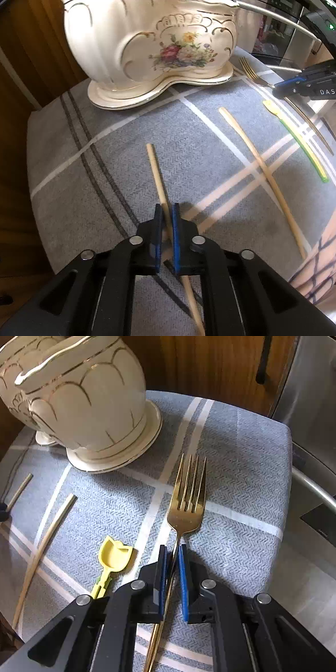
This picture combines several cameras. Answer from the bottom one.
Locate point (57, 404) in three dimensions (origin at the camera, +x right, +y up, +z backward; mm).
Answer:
(-64, 58, -75)

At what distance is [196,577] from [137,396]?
0.122 metres

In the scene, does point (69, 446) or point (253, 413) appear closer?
point (69, 446)

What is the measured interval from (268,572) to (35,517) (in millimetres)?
233

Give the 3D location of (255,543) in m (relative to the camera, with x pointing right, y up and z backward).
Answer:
(0.066, -0.029, -0.120)

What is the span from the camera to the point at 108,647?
1.62 inches

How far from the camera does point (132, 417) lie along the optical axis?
0.116 meters

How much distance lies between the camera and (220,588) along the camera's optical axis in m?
0.074

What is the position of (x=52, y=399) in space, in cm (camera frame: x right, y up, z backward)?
(-6.6, 6.1, -7.2)

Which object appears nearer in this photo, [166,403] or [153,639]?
[153,639]

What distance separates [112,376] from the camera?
3.13 inches

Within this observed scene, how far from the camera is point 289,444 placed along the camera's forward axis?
5.90 inches

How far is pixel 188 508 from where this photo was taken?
0.437 ft

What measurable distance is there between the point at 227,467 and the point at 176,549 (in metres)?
0.082

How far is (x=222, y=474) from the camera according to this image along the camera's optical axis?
143 millimetres

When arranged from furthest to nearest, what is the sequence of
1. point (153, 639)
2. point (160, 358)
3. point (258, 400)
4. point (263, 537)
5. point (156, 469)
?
1. point (160, 358)
2. point (258, 400)
3. point (156, 469)
4. point (263, 537)
5. point (153, 639)

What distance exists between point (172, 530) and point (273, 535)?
8.1cm

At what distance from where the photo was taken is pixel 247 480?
138 millimetres

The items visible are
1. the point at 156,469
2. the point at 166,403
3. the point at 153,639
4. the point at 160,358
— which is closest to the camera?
the point at 153,639

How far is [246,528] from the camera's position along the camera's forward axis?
0.407ft

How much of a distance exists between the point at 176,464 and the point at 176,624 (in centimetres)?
13.0

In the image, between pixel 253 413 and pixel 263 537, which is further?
pixel 253 413

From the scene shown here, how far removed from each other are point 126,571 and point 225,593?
8.1cm
